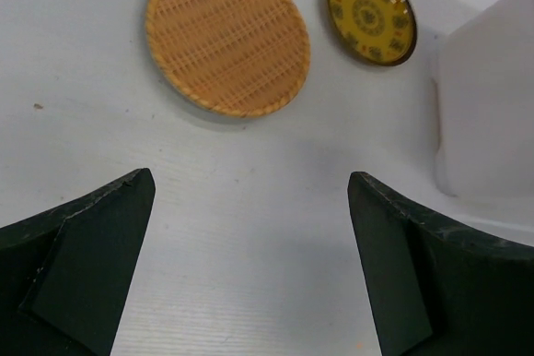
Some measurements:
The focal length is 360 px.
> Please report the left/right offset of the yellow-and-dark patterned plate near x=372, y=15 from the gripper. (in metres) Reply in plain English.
Probably 0.153 m right.
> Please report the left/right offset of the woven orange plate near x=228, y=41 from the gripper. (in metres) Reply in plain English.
Probably 0.031 m left.
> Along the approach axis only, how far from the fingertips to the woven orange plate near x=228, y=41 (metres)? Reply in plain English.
0.238 m more.
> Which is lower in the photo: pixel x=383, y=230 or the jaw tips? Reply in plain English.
Pixel x=383, y=230 is lower in the photo.
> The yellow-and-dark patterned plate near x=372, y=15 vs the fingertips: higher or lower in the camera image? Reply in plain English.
The yellow-and-dark patterned plate near x=372, y=15 is higher in the camera image.
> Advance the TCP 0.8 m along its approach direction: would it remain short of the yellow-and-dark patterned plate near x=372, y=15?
No.
